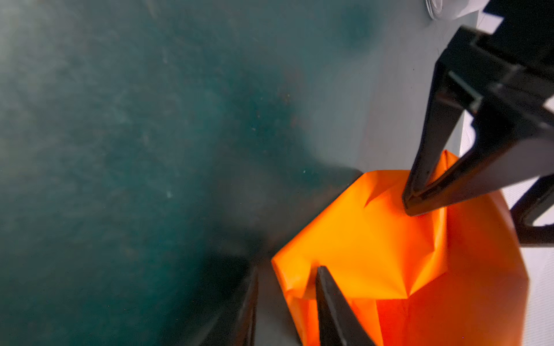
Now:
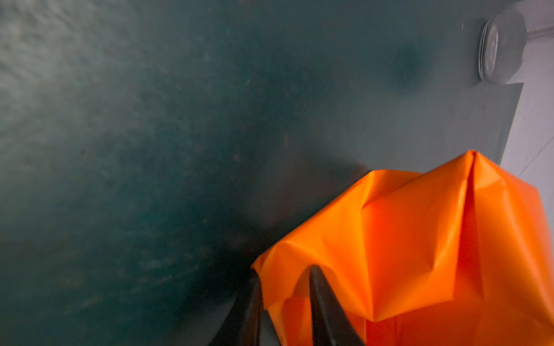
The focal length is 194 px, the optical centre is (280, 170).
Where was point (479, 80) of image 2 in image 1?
[430, 20]
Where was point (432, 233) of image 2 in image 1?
moved
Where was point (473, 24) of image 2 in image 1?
out of view
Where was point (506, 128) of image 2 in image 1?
hidden
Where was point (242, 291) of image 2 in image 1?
on the gripper
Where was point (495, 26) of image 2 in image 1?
out of view
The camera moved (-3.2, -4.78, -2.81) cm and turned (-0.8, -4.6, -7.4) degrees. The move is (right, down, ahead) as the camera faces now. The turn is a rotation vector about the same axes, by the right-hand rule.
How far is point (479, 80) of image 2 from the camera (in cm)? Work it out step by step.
In image 1: (430, 20)
Lens distortion: small, but non-square pixels can throw off triangulation
Estimated depth ≈ 27.6 cm
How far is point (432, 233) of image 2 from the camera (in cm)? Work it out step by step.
In image 1: it moved, so can't triangulate
Estimated depth ≈ 8.8 cm
